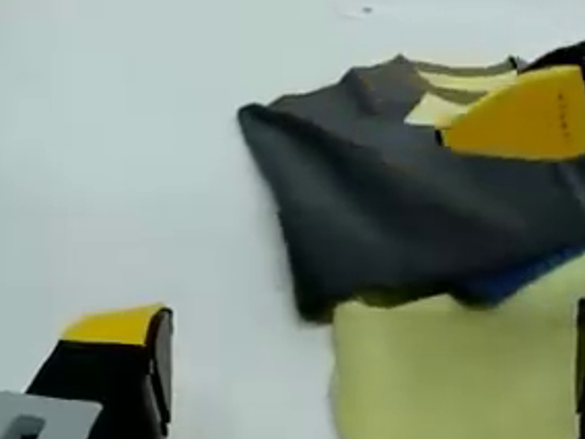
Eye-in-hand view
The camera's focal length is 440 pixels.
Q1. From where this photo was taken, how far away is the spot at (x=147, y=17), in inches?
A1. 14.2

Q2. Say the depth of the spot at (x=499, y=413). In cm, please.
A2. 15.3

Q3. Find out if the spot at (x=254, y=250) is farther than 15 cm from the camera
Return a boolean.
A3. True

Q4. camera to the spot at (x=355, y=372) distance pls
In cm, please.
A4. 16.5

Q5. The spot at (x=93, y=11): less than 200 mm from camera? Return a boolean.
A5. False

